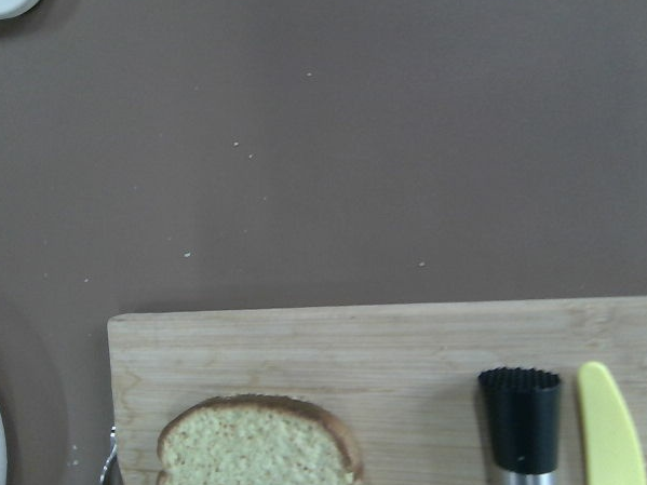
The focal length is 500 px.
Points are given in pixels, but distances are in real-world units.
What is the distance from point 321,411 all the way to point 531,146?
0.534 feet

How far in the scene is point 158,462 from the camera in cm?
27.6

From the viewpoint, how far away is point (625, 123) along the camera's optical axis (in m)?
0.228

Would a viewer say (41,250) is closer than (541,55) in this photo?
No

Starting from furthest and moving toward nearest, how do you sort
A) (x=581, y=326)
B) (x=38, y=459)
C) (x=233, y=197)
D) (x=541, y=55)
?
(x=38, y=459), (x=233, y=197), (x=541, y=55), (x=581, y=326)

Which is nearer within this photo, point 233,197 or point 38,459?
point 233,197

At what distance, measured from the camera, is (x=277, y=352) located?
0.843 feet

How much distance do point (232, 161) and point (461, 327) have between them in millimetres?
152

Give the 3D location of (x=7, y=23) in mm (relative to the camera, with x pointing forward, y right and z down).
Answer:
(328, -210, -145)

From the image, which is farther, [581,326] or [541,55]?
[541,55]

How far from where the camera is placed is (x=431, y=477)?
233mm

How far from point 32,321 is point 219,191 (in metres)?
0.157

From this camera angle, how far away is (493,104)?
0.244 meters

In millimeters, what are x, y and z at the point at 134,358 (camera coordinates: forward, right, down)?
(279, -106, 65)

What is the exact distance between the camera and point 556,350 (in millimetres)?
219

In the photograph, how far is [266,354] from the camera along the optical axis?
0.259 m

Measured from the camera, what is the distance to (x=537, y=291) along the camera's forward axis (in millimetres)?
236

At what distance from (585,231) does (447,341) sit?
0.081 m

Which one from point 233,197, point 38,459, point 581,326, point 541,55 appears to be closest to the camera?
point 581,326

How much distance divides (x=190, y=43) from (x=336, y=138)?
106mm

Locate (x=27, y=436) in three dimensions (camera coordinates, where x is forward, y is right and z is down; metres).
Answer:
(0.322, -0.193, 0.127)

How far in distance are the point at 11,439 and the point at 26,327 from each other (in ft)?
0.247

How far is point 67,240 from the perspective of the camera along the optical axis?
0.314 m
